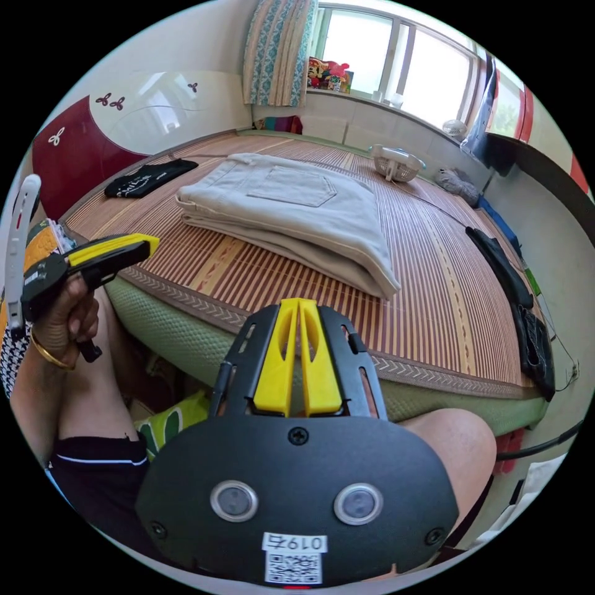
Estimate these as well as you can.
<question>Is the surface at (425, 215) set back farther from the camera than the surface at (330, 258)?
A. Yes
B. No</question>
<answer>A</answer>
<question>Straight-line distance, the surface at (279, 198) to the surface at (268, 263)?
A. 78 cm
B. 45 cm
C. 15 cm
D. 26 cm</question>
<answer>C</answer>
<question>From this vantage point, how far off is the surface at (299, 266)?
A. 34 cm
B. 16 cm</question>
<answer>A</answer>
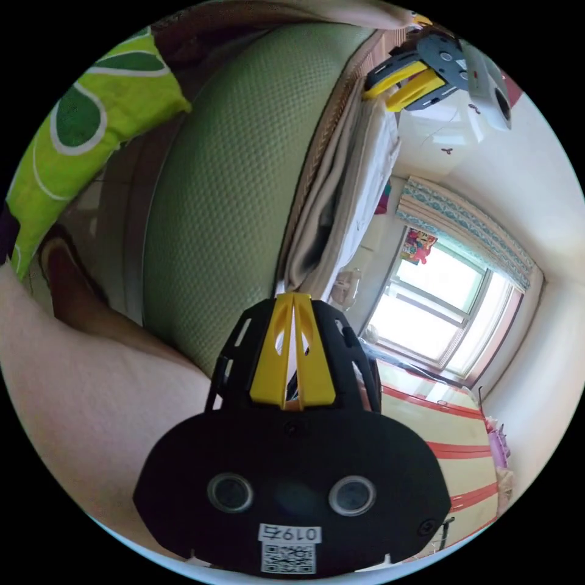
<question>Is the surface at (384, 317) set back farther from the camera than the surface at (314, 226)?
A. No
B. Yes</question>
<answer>B</answer>
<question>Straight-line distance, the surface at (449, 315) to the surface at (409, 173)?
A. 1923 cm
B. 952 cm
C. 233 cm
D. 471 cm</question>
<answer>C</answer>
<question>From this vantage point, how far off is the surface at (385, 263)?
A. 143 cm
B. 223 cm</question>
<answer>B</answer>
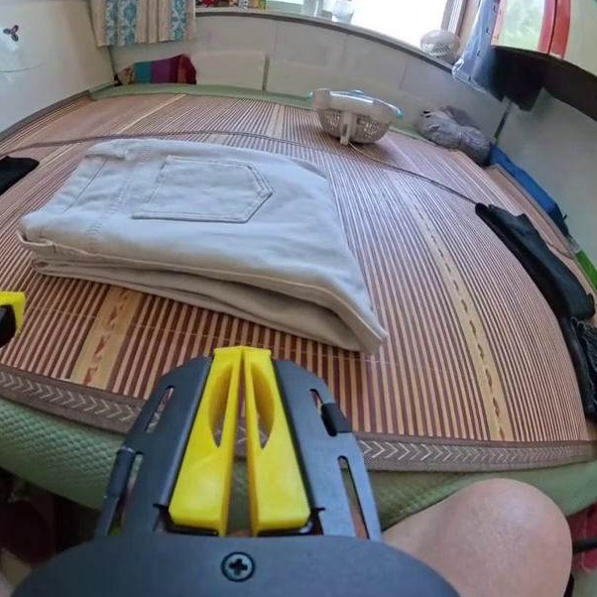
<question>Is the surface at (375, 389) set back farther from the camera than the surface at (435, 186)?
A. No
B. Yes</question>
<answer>A</answer>
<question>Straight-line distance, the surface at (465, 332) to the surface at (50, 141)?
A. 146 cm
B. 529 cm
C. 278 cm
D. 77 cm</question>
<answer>A</answer>
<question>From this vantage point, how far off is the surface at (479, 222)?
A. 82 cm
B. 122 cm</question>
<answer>A</answer>
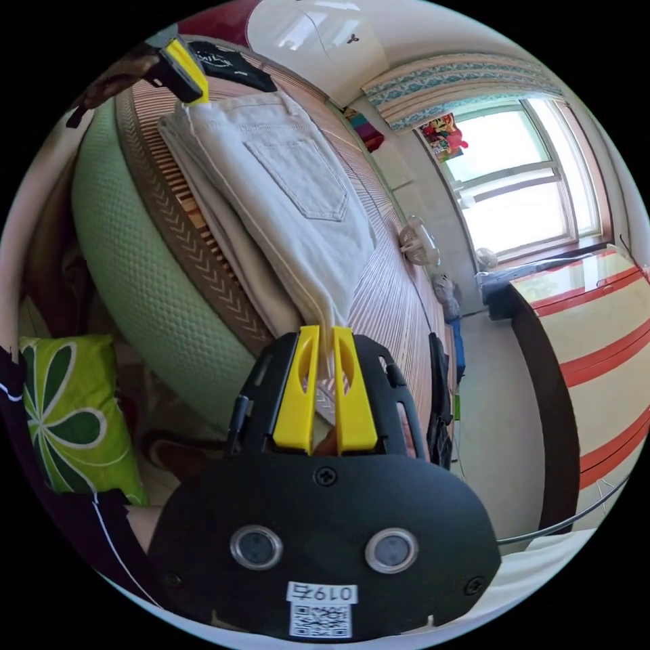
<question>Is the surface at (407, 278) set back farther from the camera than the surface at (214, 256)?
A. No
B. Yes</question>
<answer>B</answer>
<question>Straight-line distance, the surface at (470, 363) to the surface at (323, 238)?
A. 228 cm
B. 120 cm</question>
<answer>A</answer>
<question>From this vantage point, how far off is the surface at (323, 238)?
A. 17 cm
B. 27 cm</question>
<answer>B</answer>
